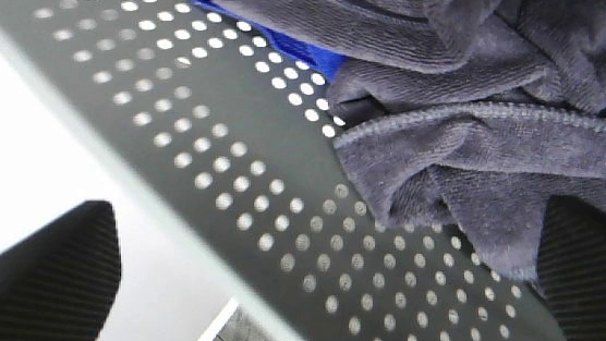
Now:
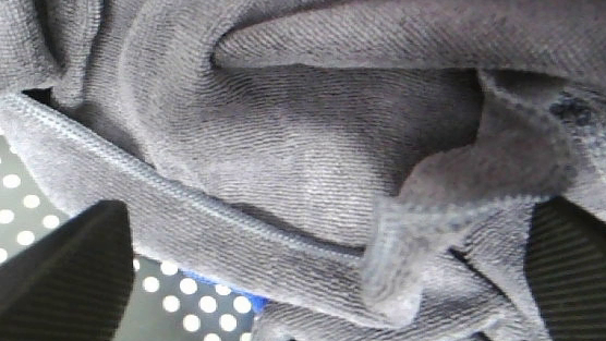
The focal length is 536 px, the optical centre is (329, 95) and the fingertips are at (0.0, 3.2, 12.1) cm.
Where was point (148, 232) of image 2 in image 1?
out of view
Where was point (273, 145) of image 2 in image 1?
out of view
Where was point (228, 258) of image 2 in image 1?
[315, 21]
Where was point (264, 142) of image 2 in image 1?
out of view
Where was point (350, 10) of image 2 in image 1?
out of view
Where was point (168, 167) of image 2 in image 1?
out of view
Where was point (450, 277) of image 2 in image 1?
[503, 42]
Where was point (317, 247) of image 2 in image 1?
[390, 17]
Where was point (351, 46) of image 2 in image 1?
out of view
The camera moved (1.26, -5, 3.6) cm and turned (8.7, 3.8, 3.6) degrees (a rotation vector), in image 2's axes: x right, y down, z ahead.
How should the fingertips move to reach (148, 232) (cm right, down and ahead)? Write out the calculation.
Match in image 1: out of view, so can't triangulate
Estimated depth ≈ 18.3 cm
Right of the camera = (x - centre x) * depth / focal length = (148 - 329) * 18.3 / 536 = -6.2 cm
Down from the camera = (y - centre y) * depth / focal length = (232 - 95) * 18.3 / 536 = 4.7 cm
Offset = (right, down, depth) - fingertips = (-6.2, 4.7, 18.3) - (0.0, 3.2, 12.1) = (-6.2, 1.5, 6.2) cm
Between the fingers? no
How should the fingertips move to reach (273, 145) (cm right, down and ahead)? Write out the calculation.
Match in image 1: out of view, so can't triangulate
Estimated depth ≈ 17.6 cm
Right of the camera = (x - centre x) * depth / focal length = (273 - 329) * 17.6 / 536 = -1.8 cm
Down from the camera = (y - centre y) * depth / focal length = (145 - 95) * 17.6 / 536 = 1.6 cm
Offset = (right, down, depth) - fingertips = (-1.8, 1.6, 17.6) - (0.0, 3.2, 12.1) = (-1.8, -1.6, 5.5) cm
Between the fingers? no
